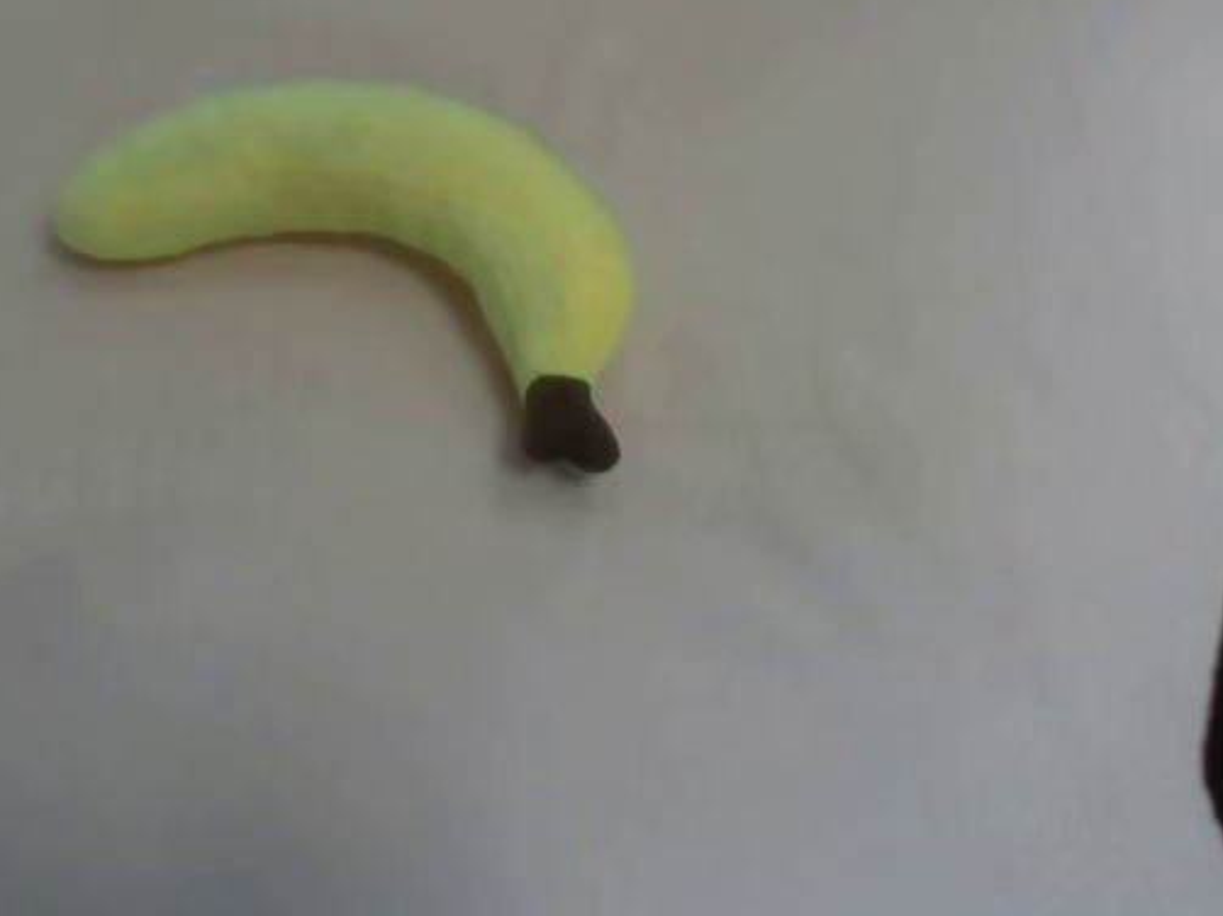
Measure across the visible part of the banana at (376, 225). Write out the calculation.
Physical size ≈ 15.7 cm
Edge pixels: (147, 122), (620, 335)
Size in the image = √((620 - 147)² + (335 - 122)²) = 519 px
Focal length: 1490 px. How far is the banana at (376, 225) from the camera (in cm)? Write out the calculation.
Distance from the camera = focal length · physical size / size in the image = 1490 · 15.7 / 519 = 45.1 cm
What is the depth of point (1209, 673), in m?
0.392
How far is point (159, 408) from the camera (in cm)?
41.8
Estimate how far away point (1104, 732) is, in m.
0.381
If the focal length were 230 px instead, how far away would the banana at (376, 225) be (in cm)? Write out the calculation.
Distance from the camera = focal length · physical size / size in the image = 230 · 15.7 / 519 = 7.0 cm
